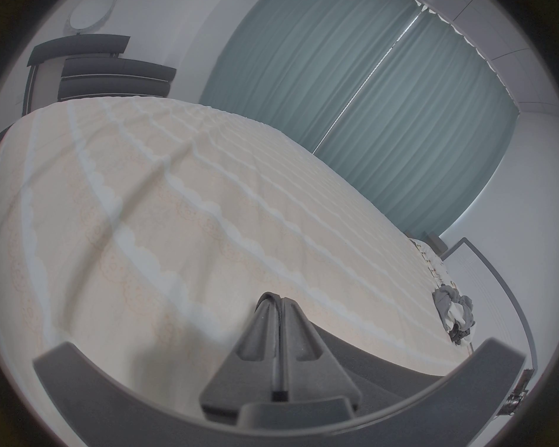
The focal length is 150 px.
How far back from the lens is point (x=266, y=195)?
22.4 cm
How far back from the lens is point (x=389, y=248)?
44.8 cm
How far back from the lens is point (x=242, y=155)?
28.9 cm
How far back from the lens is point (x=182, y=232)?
10.8 cm
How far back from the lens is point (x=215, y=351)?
7.0 cm
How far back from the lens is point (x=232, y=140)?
32.5 cm
